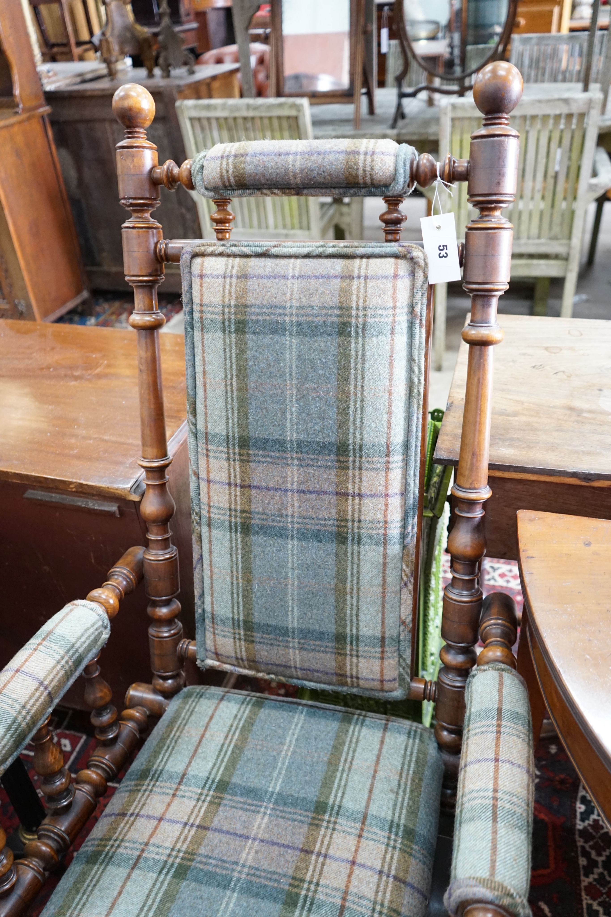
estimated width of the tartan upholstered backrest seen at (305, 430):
0.34 metres
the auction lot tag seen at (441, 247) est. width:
0.05 metres
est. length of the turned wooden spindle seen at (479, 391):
1.05 metres
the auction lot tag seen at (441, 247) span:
0.09 metres
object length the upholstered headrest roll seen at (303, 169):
0.30 metres
